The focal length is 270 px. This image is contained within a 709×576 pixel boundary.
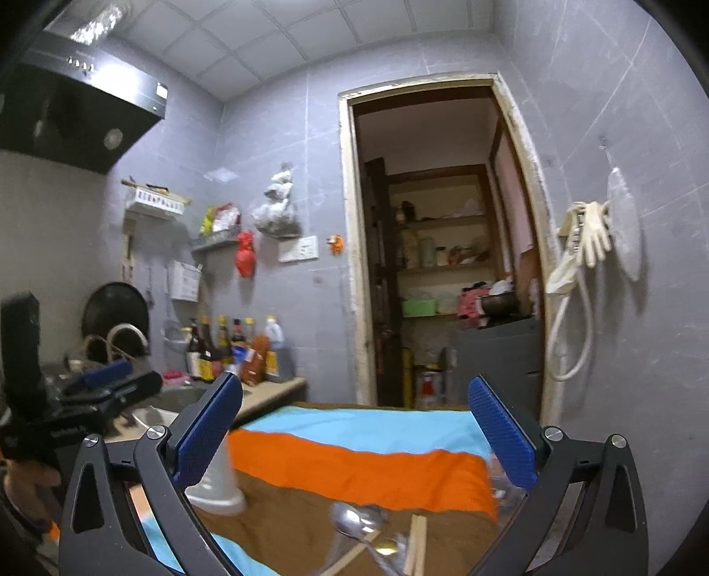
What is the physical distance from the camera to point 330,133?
3.379 feet

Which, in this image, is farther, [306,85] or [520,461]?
[306,85]

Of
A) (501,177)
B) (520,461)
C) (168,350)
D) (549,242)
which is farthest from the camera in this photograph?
(501,177)

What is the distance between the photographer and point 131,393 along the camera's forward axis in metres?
0.13

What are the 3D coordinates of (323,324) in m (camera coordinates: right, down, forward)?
(-0.108, 0.108, 1.024)

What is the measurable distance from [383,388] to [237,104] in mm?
1989

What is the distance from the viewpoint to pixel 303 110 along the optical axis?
3.531ft

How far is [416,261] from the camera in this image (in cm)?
222.1

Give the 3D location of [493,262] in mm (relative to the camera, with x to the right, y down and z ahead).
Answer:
(1136, -267, 1971)

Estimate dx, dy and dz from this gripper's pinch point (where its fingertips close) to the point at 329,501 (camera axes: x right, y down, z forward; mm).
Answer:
(-32, 256, 176)

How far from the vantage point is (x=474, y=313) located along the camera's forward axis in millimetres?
1705

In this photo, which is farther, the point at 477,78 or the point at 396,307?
the point at 396,307

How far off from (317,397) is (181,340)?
65.3 centimetres

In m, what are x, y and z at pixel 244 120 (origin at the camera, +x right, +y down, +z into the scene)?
(-0.598, -0.976, 1.200)

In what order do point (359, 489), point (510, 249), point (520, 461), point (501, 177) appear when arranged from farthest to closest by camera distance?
1. point (510, 249)
2. point (501, 177)
3. point (359, 489)
4. point (520, 461)

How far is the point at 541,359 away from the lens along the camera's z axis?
2.788ft

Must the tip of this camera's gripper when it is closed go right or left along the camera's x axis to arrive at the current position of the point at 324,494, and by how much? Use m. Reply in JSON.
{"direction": "left", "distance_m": 0.042}

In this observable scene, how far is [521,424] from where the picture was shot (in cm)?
7.1

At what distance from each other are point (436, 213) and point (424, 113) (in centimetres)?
87.1

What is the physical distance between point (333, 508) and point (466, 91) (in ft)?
4.86

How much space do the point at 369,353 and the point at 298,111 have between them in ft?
3.80

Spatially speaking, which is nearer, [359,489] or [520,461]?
[520,461]

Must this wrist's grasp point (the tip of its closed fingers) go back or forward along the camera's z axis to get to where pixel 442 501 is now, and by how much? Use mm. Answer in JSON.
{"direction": "forward", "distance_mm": 151}

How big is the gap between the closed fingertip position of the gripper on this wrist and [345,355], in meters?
0.89

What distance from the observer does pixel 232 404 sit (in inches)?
3.95

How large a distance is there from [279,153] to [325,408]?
3.554ft

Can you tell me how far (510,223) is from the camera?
1.70 meters
